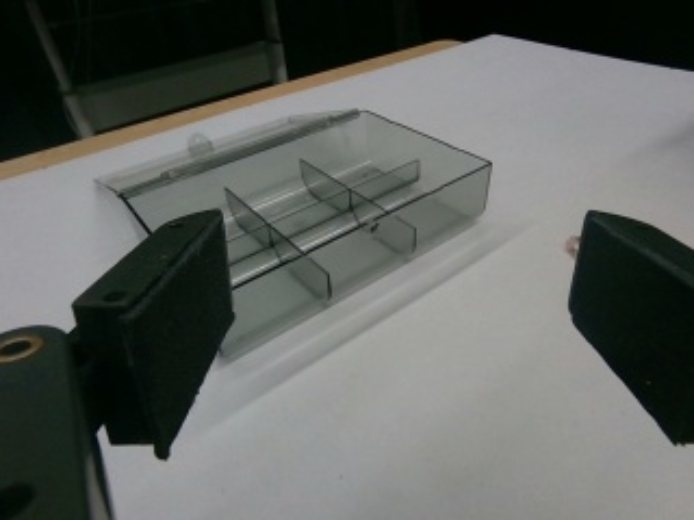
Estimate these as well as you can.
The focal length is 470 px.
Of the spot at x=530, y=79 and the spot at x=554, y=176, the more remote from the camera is the spot at x=530, y=79.
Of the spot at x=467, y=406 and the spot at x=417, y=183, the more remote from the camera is the spot at x=417, y=183.
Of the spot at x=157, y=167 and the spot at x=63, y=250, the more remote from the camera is the spot at x=157, y=167.
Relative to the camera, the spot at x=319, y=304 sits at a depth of twenty-five centimetres.
